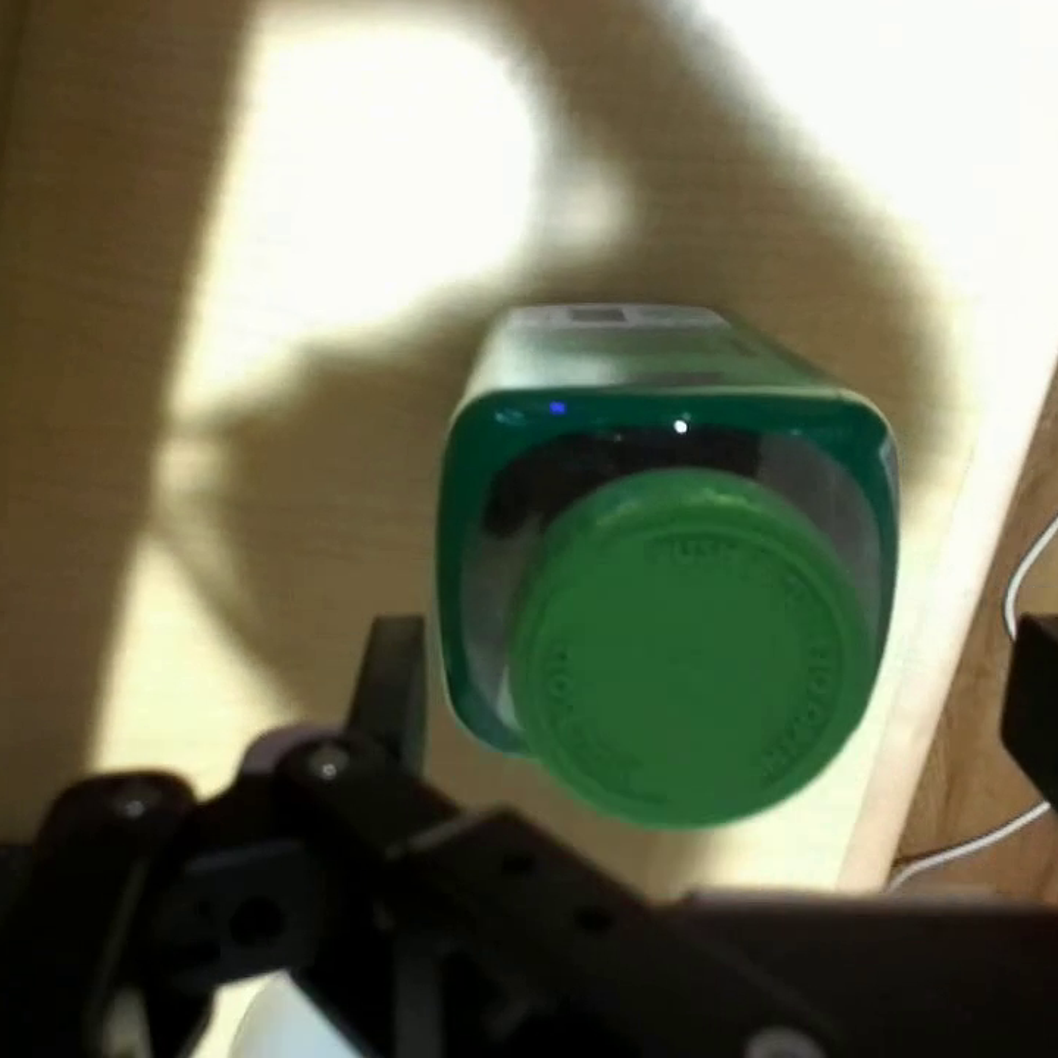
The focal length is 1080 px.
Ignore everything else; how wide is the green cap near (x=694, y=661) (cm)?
5.6
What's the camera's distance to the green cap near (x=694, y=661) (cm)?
16.5
